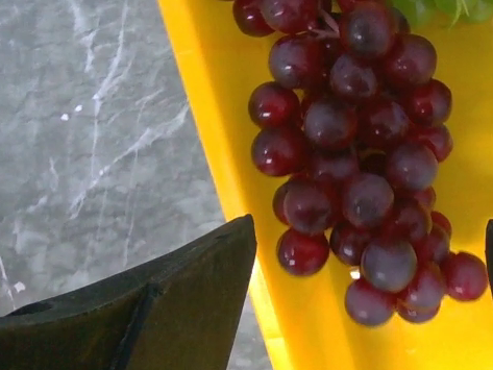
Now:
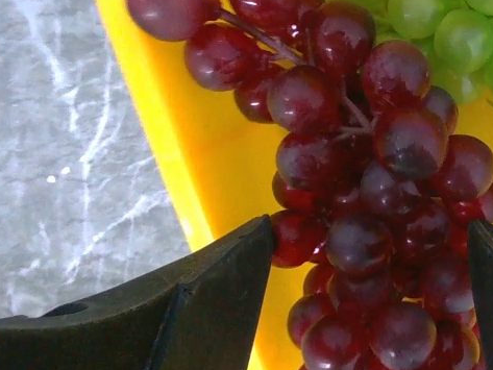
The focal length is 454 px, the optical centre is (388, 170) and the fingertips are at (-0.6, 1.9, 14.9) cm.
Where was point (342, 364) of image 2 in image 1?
[316, 218]
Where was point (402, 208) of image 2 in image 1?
[364, 92]
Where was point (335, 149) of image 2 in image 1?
[312, 48]
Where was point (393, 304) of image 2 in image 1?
[359, 177]
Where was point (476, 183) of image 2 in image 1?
[421, 70]
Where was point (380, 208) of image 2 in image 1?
[347, 92]
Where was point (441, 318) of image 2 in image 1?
[401, 194]
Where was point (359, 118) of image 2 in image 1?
[331, 25]
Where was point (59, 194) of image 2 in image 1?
[71, 131]
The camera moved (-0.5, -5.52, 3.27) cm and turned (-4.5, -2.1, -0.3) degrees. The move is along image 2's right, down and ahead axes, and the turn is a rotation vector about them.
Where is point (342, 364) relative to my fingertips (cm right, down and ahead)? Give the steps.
Match in image 1: (316, 218)
Lens distortion: small
Without the rotation = (316, 218) rotated by (4.5, 2.1, 0.3) degrees = (333, 182)
Disparity in y = 182 − 364 = -182 px
Pixels from centre = 182 − 170 = 12 px
Depth = (focal length × move down − pixels from centre × move ahead) / disparity = (454 × (-5.52) − 12 × 3.27) / (-182) = (-2506.08 − 39.24) / (-182) = -2545.32 / (-182) = 14.0 cm
Right of the camera = (x − centre x) × depth / focal length = (342 − 388) × 14.0 / 454 = -1.4 cm
Down from the camera = (y − centre y) × depth / focal length = (364 − 170) × 14.0 / 454 = 6.0 cm
From the fingertips = (right, down, depth) − fingertips = (-1.4, 6.0, 14.0) − (-0.6, 1.9, 14.9) = (-0.8, 4.1, -0.9) cm
Between the fingers? no
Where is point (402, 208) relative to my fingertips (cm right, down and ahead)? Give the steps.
Match in image 1: (364, 92)
Lens distortion: small
Without the rotation = (364, 92) rotated by (4.5, 2.1, 0.3) degrees = (381, 55)
Disparity in y = 55 − 208 = -153 px
Pixels from centre = 55 − 170 = -115 px
Depth = (focal length × move down − pixels from centre × move ahead) / disparity = (454 × (-5.52) − (-115) × 3.27) / (-153) = (-2506.08 − (-376.05)) / (-153) = -2130.03 / (-153) = 13.9 cm
Right of the camera = (x − centre x) × depth / focal length = (402 − 388) × 13.9 / 454 = 0.4 cm
Down from the camera = (y − centre y) × depth / focal length = (208 − 170) × 13.9 / 454 = 1.2 cm
From the fingertips = (right, down, depth) − fingertips = (0.4, 1.2, 13.9) − (-0.6, 1.9, 14.9) = (1.0, -0.7, -1.0) cm
Between the fingers? maybe
